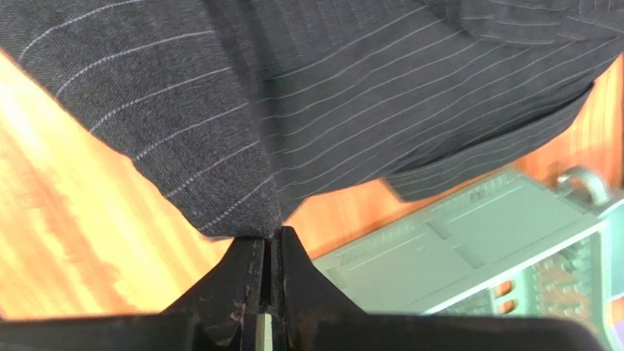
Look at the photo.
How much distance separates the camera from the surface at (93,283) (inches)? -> 12.2 inches
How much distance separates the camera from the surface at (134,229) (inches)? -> 12.0 inches
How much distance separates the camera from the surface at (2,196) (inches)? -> 10.6 inches
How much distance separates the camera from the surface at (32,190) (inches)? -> 10.8 inches
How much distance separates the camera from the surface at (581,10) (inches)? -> 13.4 inches
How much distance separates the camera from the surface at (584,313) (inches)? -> 14.3 inches
